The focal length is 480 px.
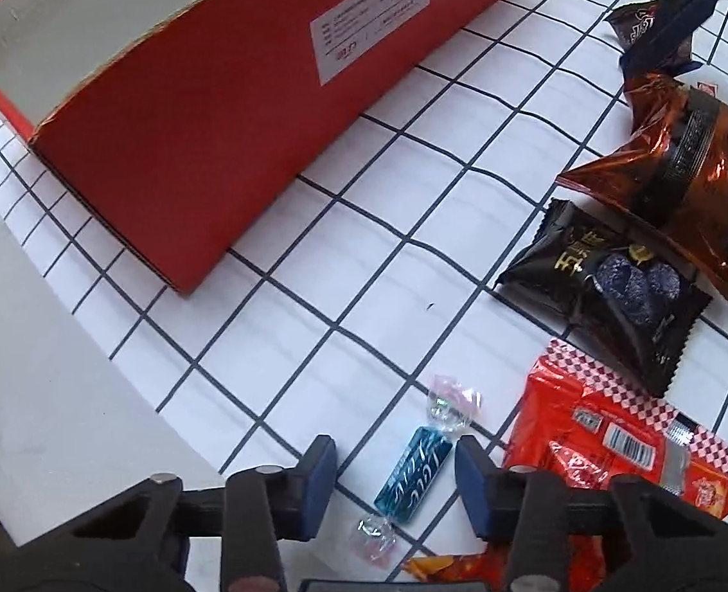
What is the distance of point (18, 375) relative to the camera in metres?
0.202

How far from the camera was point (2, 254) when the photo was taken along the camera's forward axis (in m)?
0.237

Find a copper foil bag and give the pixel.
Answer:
(676, 167)

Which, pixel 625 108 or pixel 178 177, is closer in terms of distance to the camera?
pixel 178 177

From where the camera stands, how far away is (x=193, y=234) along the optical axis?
0.601ft

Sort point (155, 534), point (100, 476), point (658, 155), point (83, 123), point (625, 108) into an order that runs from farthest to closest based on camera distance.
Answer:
point (625, 108) > point (100, 476) > point (658, 155) > point (83, 123) > point (155, 534)

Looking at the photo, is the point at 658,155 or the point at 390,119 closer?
the point at 658,155

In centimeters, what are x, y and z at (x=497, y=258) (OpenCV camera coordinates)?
(5.4, -1.6, 19.1)

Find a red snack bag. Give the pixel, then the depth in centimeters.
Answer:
[612, 450], 13.2 centimeters

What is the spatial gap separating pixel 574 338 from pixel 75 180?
0.182m

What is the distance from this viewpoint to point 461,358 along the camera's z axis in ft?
0.579

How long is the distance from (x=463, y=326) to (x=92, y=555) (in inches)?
5.91

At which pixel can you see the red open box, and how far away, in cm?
(247, 103), 16.1 cm

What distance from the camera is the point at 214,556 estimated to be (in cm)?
15.8

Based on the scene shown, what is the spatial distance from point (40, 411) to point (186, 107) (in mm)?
162

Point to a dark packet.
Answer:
(640,25)

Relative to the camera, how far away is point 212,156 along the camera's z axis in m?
0.165

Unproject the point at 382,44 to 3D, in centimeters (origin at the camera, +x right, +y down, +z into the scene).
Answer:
(0.7, -11.8, 20.4)

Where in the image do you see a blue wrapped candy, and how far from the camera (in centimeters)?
(414,475), 15.9 centimeters

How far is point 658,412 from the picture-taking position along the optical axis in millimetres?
145

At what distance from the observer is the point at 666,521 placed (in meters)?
0.072

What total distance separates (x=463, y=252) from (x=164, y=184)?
0.119 metres

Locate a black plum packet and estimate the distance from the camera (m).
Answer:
[605,288], 0.150 m
